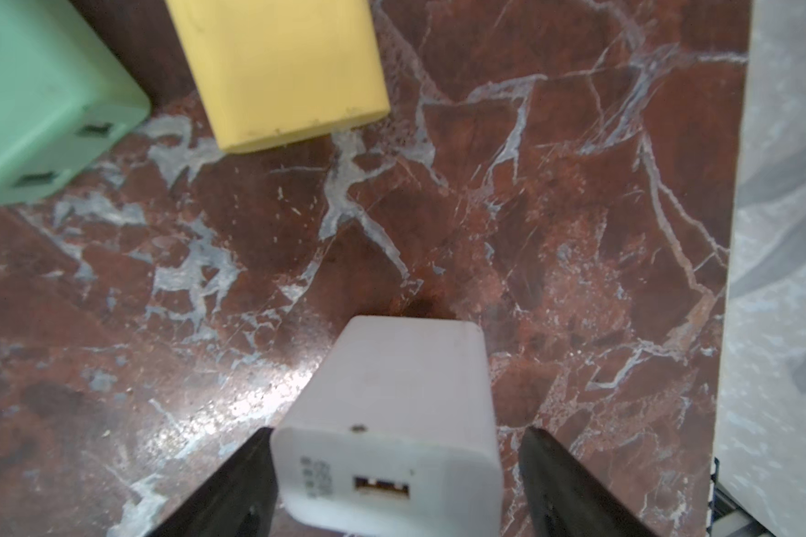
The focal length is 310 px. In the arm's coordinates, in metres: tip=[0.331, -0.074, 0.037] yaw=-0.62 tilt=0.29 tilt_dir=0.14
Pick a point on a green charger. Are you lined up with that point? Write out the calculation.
Green charger: at (33, 108)
Going straight down, the gripper lands at: (385, 376)
Gap right in the picture ~ -0.075 m
Gap up in the picture ~ 0.086 m
Picture right, in the arm's axes = (cos(yaw), sin(yaw)) = (cos(-0.62), sin(-0.62)) = (0.814, -0.581)
Picture up, in the arm's axes = (-sin(yaw), cos(yaw)) = (0.581, 0.814)
Move = gap right * picture right + gap up * picture up = -0.075 * (0.814, -0.581) + 0.086 * (0.581, 0.814) = (-0.011, 0.114) m
New position = tip + move = (0.331, -0.074) + (-0.011, 0.114) = (0.320, 0.040) m
Length of the move = sqrt((-0.011)**2 + 0.114**2) = 0.115 m
Lined up (within 0.02 m)? 0.115 >= 0.02, so no
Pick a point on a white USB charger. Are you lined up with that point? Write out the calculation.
White USB charger: at (388, 416)
Going straight down, the gripper lands at: (385, 376)
Gap right in the picture ~ -0.008 m
Gap up in the picture ~ 0.026 m, after correcting for the viewing angle (in raw pixels, the point is below the landing spot)
Picture right, in the arm's axes = (cos(yaw), sin(yaw)) = (cos(-0.62), sin(-0.62)) = (0.814, -0.581)
Picture up, in the arm's axes = (-sin(yaw), cos(yaw)) = (0.581, 0.814)
Move = gap right * picture right + gap up * picture up = -0.008 * (0.814, -0.581) + 0.026 * (0.581, 0.814) = (0.009, 0.026) m
New position = tip + move = (0.331, -0.074) + (0.009, 0.026) = (0.340, -0.048) m
Length of the move = sqrt(0.009**2 + 0.026**2) = 0.028 m
Lined up (within 0.02 m)? 0.028 >= 0.02, so no
